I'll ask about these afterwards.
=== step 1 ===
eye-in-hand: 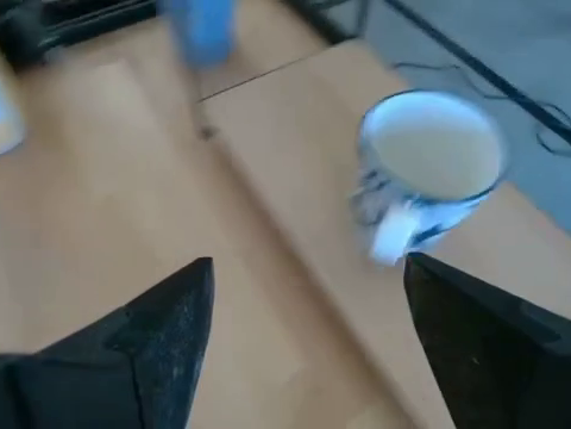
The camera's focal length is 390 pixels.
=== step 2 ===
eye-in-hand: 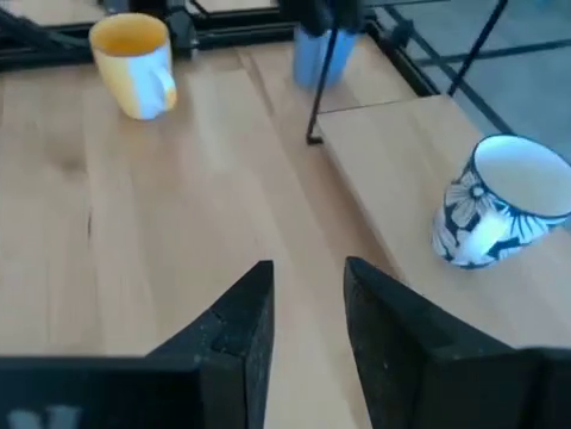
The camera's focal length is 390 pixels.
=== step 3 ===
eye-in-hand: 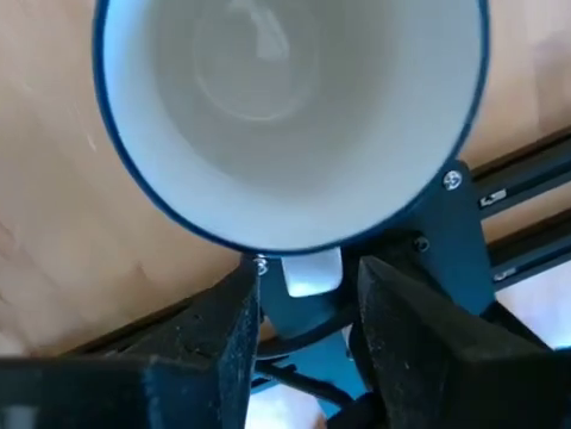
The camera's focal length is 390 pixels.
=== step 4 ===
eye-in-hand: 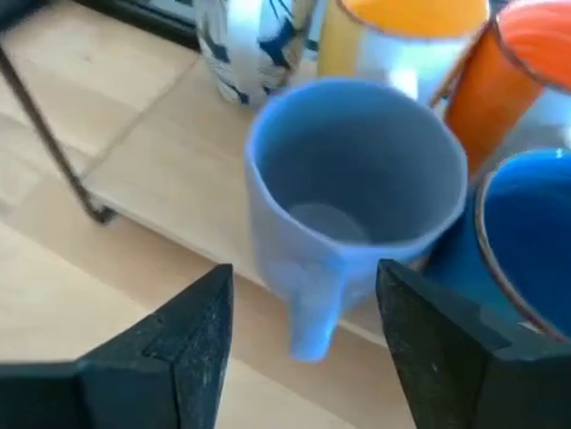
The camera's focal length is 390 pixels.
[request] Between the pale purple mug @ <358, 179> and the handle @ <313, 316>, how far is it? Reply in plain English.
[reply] ~9cm
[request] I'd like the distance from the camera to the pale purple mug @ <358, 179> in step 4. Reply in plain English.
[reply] It's 20cm away.
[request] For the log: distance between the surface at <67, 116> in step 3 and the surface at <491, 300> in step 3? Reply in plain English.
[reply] I get 25cm.
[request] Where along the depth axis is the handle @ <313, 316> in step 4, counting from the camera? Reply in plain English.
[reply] The handle @ <313, 316> in step 4 sits about 14cm away.
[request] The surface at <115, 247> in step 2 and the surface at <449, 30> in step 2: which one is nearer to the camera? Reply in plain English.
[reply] I'd say the surface at <115, 247> in step 2.
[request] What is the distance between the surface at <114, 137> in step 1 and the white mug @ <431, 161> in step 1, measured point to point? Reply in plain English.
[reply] Just about 33cm.
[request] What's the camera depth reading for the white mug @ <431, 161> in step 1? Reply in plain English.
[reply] Around 23cm.
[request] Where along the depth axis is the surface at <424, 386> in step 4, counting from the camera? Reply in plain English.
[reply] Roughly 8cm.
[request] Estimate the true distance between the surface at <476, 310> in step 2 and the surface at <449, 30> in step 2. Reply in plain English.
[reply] roughly 252cm
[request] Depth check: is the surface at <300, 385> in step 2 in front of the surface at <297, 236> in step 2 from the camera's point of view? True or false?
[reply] true
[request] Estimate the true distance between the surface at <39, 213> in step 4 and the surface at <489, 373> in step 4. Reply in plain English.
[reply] The distance is about 30cm.
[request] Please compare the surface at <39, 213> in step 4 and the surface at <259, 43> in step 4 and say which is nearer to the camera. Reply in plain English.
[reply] Should be the surface at <259, 43> in step 4.
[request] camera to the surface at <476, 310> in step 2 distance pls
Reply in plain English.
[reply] The surface at <476, 310> in step 2 sits about 35cm away.
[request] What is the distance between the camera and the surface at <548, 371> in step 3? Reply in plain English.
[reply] 5cm.
